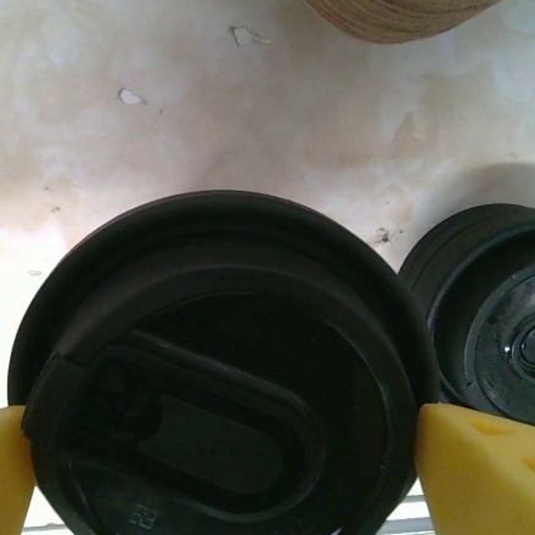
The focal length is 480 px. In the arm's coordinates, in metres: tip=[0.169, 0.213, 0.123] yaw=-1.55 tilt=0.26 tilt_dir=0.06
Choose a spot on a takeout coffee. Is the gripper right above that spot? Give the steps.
Takeout coffee: pixel (225, 365)
Where the gripper would land: (228, 429)
Gap right in the image ~ -0.001 m
Gap up in the image ~ 0.016 m
Image right, in the arm's axes = (cos(yaw), sin(yaw)) = (cos(-1.55), sin(-1.55)) = (0.021, -1.000)
Image up, in the arm's axes = (-sin(yaw), cos(yaw)) = (1.000, 0.021)
Move = gap right * image right + gap up * image up = -0.001 * (0.021, -1.000) + 0.016 * (1.000, 0.021) = (0.016, 0.001) m
Target = tip + move = (0.169, 0.213) + (0.016, 0.001) = (0.185, 0.214) m
Length of the move = sqrt(0.016**2 + 0.001**2) = 0.016 m
Lined up (within 0.02 m)? 0.016 < 0.02, so yes
